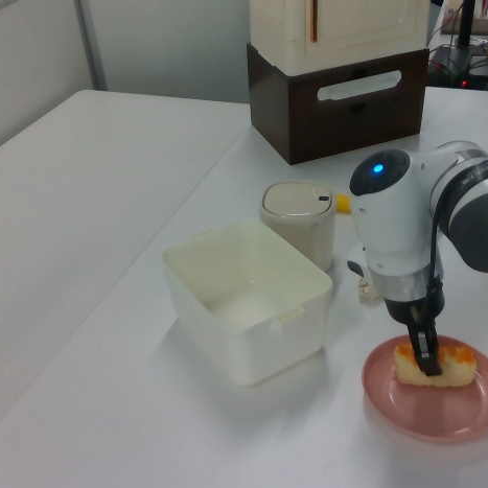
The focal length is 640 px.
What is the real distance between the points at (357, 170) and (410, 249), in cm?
10.7
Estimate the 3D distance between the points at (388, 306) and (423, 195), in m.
0.179
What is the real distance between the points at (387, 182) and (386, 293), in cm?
16.2
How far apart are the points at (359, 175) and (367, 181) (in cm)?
1.7
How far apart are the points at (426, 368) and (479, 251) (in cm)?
25.9
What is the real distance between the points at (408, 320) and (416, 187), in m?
0.201
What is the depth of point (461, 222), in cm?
66.6
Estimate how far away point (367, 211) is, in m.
0.699
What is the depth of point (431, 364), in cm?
83.1
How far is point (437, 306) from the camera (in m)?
0.808
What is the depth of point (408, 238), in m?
0.713
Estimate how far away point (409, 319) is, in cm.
81.2
